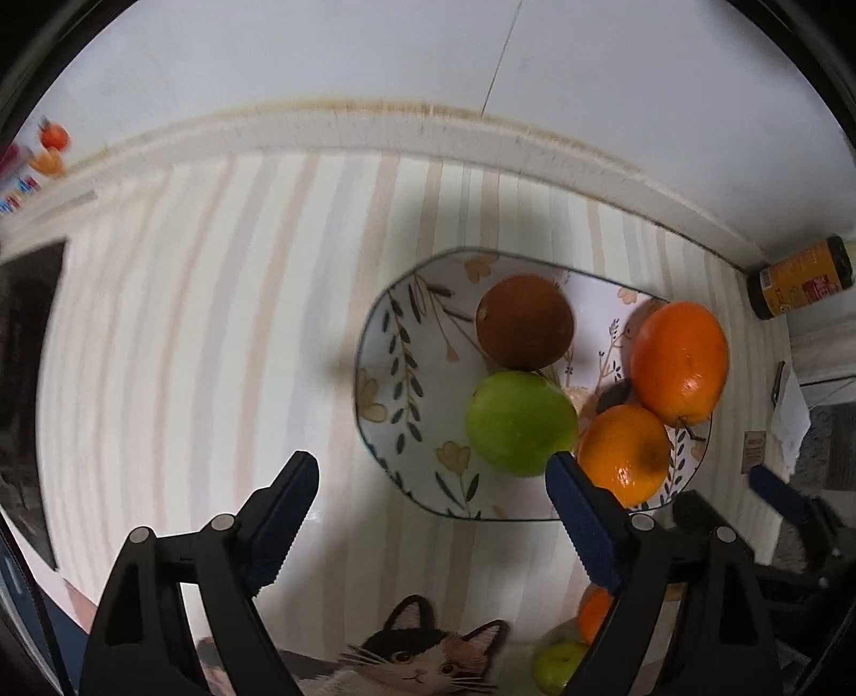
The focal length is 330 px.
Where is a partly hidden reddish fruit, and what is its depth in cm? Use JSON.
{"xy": [679, 358], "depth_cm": 14.7}
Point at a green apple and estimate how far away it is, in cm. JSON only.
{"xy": [521, 419], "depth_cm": 14.6}
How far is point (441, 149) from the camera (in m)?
0.22
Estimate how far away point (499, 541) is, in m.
0.19
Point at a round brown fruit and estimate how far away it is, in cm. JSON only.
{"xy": [524, 320], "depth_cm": 15.3}
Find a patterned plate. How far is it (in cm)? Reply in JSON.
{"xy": [423, 363], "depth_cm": 19.4}
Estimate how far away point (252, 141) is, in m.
0.20
